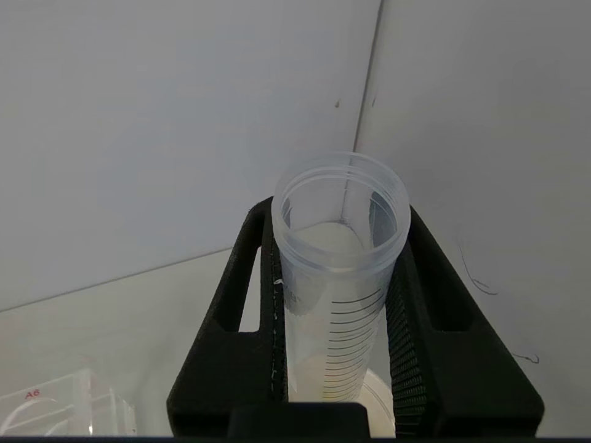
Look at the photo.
Query: In this image, is the emptied tube at <339, 277> over 9.8 in away from the camera? Yes or no?
Result: No.
Query: I need to know which is nearer the camera, the point at <385, 135> or the point at <118, 289>.
Result: The point at <385, 135>.
Query: Give an estimate of the distance between the point at <313, 151> and the emptied tube at <339, 277>.
Result: 7.6 in.
Query: The point at <161, 338> or the point at <380, 77>: which one is nearer the camera?
Result: The point at <380, 77>.
Query: what depth is the point at <120, 205> at
Result: 10.1 in.
Query: Is the point at <476, 263> farther from the camera than the point at <313, 151>, or is it the other way around?
Result: The point at <313, 151>.
